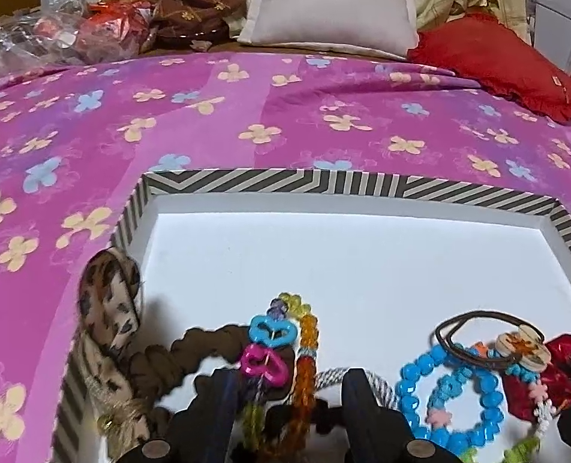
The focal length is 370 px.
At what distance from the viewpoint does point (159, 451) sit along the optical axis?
69 millimetres

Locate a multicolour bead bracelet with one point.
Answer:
(291, 336)

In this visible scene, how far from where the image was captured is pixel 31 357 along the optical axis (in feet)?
0.557

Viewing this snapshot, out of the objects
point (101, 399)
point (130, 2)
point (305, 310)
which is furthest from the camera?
point (130, 2)

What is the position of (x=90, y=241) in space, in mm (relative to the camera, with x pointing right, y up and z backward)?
(-140, -3, -240)

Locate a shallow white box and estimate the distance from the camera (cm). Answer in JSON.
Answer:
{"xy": [350, 192], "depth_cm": 25.2}

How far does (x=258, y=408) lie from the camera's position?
0.140 metres

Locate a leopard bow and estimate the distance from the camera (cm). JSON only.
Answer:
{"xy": [110, 309], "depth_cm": 13.1}

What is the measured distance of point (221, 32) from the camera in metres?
0.748

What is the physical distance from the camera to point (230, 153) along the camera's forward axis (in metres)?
0.328

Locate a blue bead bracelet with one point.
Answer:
(451,398)

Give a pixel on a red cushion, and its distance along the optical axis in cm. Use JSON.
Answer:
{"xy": [501, 57], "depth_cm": 57.9}

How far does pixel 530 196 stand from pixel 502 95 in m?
0.412

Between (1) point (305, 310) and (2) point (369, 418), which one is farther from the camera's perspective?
(1) point (305, 310)

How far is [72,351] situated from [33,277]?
4.57 inches

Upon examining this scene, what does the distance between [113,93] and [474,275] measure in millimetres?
488

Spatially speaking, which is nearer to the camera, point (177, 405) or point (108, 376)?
point (108, 376)

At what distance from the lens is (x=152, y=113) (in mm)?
397

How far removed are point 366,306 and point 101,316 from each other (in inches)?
5.60

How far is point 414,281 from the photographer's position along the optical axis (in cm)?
22.1

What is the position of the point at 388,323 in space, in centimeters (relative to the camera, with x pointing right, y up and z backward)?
(5.8, -5.1, -19.7)

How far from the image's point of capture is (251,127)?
0.363 metres
